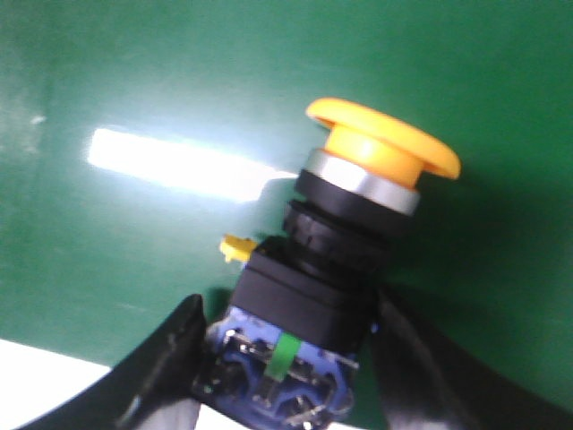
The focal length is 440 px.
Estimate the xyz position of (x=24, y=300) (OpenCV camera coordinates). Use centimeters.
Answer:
(-8.0, 3.0, 13.8)

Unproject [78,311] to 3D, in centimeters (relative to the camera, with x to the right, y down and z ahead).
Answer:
(-6.3, 3.3, 13.6)

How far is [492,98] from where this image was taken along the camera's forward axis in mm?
121

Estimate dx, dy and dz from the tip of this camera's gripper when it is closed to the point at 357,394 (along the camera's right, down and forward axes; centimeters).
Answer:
(1.8, 2.3, 1.1)

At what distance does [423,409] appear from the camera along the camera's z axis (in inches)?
3.04

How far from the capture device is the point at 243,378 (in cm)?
9.9

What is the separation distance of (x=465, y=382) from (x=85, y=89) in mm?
126

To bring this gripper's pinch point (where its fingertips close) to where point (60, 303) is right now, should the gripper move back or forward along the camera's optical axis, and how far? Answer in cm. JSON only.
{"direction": "forward", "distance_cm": 2.0}

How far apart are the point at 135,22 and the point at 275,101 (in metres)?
0.05

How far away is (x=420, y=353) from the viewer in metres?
0.08

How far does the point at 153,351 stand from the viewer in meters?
0.09

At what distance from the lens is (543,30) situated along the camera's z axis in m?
0.12

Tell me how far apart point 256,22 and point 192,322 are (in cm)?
8.5

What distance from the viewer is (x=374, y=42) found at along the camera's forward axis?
0.12 metres

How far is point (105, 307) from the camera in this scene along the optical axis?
0.444 feet

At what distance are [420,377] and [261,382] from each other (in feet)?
0.12

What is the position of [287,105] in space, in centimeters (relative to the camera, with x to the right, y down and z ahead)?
(0.1, -2.9, 12.8)

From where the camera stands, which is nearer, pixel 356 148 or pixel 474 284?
pixel 356 148

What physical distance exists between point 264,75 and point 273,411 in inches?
3.47

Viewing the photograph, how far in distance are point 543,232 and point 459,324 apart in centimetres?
3.4

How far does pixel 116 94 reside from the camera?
133 millimetres

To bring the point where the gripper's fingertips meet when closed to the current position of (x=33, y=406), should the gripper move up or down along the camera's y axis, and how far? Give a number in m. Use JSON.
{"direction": "down", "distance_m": 0.033}

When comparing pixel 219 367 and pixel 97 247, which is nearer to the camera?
pixel 219 367

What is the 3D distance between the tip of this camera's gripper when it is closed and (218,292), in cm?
2.7

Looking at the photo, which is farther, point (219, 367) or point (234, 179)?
point (234, 179)
